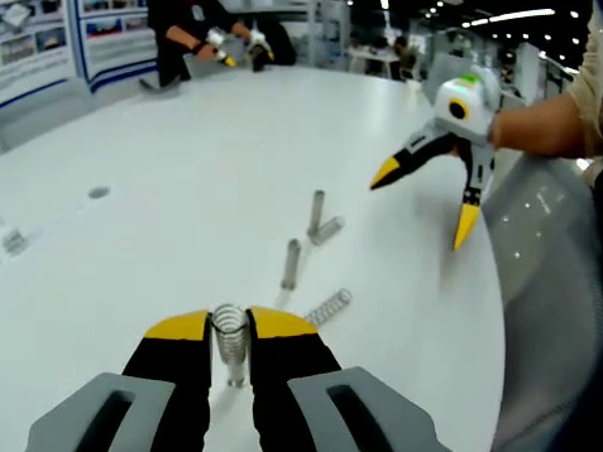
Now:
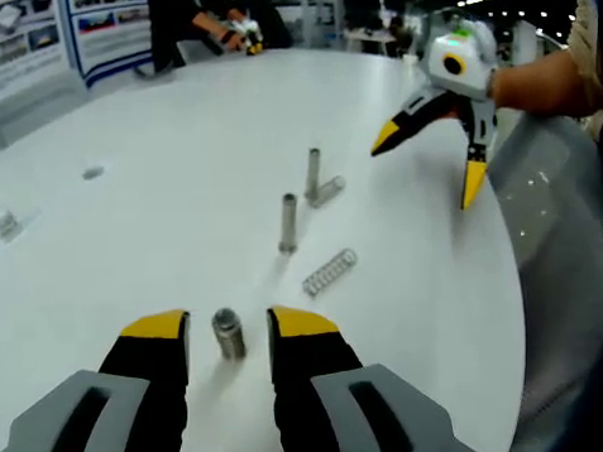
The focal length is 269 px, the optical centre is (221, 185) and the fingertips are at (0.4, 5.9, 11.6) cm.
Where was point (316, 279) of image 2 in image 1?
[314, 317]
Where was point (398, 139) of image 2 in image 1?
[398, 175]
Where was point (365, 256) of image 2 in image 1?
[360, 295]
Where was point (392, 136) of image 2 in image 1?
[392, 173]
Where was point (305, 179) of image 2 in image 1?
[308, 220]
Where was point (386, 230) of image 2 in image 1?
[380, 269]
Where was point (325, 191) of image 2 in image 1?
[326, 229]
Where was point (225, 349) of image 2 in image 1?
[231, 374]
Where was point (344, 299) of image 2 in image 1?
[339, 336]
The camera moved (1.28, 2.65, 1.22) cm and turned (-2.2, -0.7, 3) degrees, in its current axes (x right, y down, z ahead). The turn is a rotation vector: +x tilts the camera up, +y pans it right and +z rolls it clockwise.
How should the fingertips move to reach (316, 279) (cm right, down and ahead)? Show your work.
In image 1: (314, 317)
Lens distortion: too large to triangulate
Estimated depth ~ 20.2 cm
Right of the camera ~ 7.8 cm
Down from the camera ~ 7.8 cm
Offset = (right, down, depth) - fingertips = (7.8, 7.8, 20.2) - (0.4, 5.9, 11.6) = (7.4, 1.9, 8.6) cm
If I closed now, would that point be between the fingertips? no
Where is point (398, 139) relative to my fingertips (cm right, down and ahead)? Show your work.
In image 1: (398, 175)
Lens distortion: too large to triangulate
Estimated depth ~ 25.6 cm
Right of the camera ~ 20.2 cm
Down from the camera ~ -5.3 cm
Offset = (right, down, depth) - fingertips = (20.2, -5.3, 25.6) - (0.4, 5.9, 11.6) = (19.8, -11.2, 14.0) cm
If I closed now, would that point be between the fingertips? no
